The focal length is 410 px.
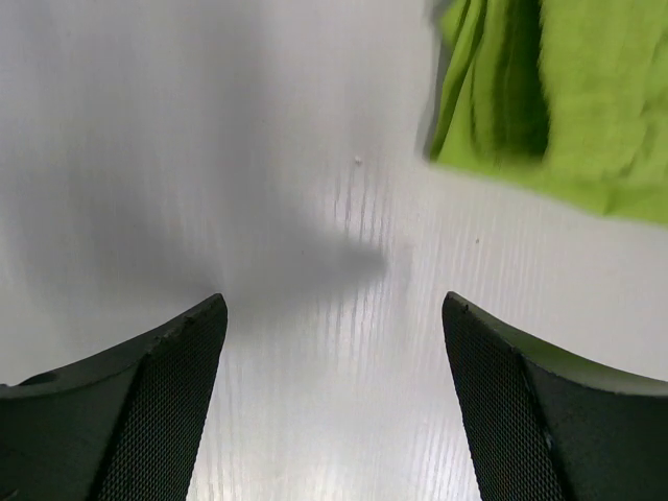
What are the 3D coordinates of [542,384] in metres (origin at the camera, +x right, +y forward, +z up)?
(0.041, 0.078, -0.025)

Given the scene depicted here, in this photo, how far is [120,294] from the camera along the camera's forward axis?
0.142m

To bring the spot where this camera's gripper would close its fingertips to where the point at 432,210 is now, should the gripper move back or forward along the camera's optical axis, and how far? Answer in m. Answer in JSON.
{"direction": "forward", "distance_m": 0.024}

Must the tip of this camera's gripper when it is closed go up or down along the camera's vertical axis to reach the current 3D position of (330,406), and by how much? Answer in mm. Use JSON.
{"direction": "down", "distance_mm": 50}

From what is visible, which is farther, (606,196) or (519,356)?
(606,196)

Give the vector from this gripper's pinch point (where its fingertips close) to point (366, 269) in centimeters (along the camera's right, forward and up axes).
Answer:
(1.6, 2.1, 1.1)

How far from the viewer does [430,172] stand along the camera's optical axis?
0.170 m

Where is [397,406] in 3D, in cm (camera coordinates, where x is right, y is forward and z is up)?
(3.1, 19.1, -7.2)

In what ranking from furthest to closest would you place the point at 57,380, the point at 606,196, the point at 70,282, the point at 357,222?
1. the point at 606,196
2. the point at 357,222
3. the point at 70,282
4. the point at 57,380

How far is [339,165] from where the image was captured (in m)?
0.157

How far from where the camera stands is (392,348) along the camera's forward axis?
18.3 cm

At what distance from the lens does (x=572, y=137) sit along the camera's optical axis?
0.557 ft

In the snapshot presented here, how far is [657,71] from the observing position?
0.178m

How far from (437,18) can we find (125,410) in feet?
0.543

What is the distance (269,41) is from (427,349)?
14.3 cm

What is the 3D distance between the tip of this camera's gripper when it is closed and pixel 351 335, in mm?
32

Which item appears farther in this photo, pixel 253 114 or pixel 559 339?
pixel 559 339

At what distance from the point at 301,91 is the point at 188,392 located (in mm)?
107

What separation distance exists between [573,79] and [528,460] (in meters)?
0.151

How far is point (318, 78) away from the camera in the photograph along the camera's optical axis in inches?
5.80

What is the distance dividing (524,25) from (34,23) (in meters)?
0.171

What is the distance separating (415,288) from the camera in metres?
0.180

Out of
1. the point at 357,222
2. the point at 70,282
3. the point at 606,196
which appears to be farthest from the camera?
the point at 606,196

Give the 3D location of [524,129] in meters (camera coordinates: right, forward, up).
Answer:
(0.082, 0.171, 0.052)

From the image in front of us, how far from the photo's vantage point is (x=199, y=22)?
13.2 cm

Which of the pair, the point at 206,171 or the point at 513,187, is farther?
the point at 513,187

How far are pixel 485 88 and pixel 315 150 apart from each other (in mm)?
75
